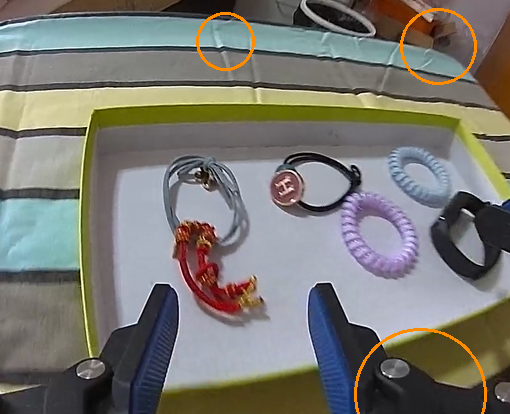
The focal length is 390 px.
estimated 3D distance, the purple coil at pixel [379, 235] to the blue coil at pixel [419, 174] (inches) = 3.2
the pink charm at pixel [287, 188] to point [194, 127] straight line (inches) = 2.6
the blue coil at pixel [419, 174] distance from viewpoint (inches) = 11.0
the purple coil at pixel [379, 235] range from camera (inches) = 9.1
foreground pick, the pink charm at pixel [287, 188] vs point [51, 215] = point [51, 215]
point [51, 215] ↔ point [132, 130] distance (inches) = 2.7
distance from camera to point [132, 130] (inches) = 8.5
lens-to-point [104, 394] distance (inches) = 2.9
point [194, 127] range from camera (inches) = 9.0
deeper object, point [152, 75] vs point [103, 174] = point [152, 75]
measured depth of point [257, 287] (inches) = 7.5
